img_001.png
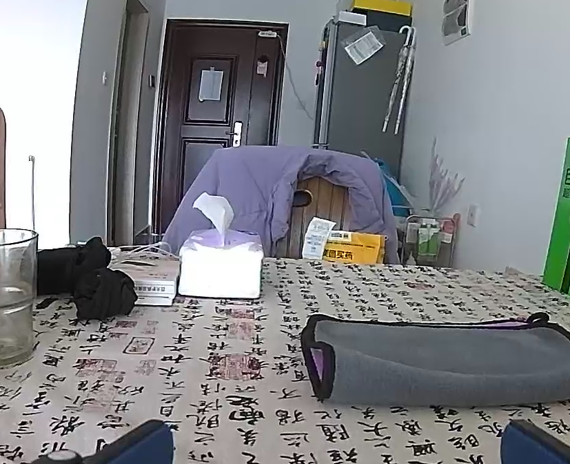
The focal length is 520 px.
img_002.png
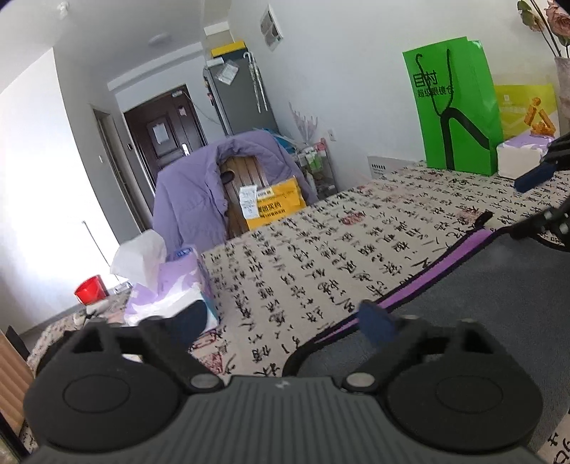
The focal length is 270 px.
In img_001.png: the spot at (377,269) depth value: 0.852 metres.
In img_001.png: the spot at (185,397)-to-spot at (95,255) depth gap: 0.212 metres.
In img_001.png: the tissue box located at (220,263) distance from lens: 0.625 metres.
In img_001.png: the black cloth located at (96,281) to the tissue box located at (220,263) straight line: 0.158 metres.
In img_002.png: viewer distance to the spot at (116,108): 3.410 metres.
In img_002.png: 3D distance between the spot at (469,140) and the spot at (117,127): 4.438 metres.
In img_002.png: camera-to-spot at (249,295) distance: 0.332 metres.
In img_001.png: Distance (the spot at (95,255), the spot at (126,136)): 3.912 metres.
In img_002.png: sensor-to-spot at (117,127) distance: 3.327 metres.
